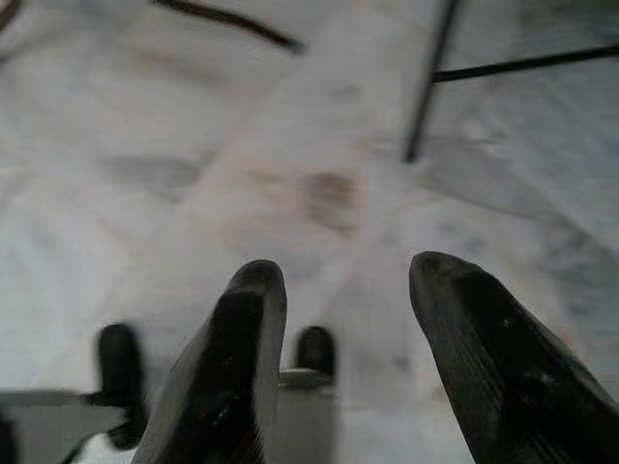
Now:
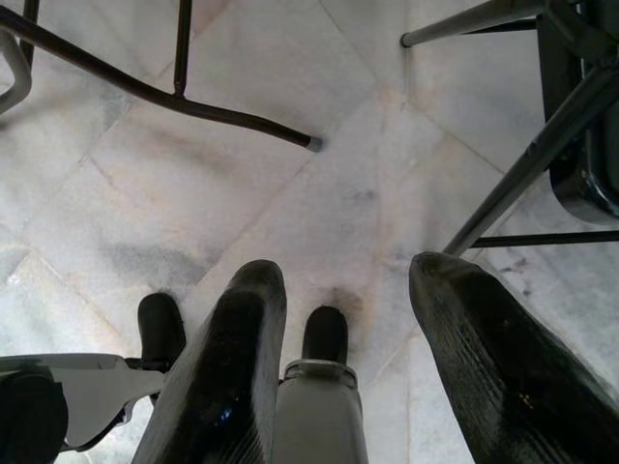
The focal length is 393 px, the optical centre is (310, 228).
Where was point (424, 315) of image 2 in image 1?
on the gripper
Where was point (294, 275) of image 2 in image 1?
[285, 167]
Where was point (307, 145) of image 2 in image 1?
[287, 47]
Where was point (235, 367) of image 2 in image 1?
on the gripper
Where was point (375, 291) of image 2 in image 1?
[362, 174]
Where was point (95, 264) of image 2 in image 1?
[95, 177]
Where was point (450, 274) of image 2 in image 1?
on the gripper
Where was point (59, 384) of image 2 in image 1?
moved
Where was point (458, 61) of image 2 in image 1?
out of view
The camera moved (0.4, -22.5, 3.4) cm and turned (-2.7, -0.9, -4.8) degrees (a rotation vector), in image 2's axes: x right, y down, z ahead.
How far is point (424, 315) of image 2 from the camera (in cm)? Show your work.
Match in image 1: it moves with the camera, so can't triangulate
Estimated depth ≈ 9.2 cm
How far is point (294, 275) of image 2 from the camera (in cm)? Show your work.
Match in image 1: (285, 167)
Lens distortion: small
Corrected for the turn = (285, 167) rotated by (2.7, 0.9, 4.8) degrees = (297, 146)
Parallax in y = 146 − 275 = -129 px
Pixels from centre = 146 − 228 = -82 px
Depth = (focal length × move down − pixels from centre × move ahead) / parallax = (393 × (-22.5) − (-82) × 3.4) / (-129) = (-8842.5 − (-278.8)) / (-129) = -8563.7 / (-129) = 66.4 cm
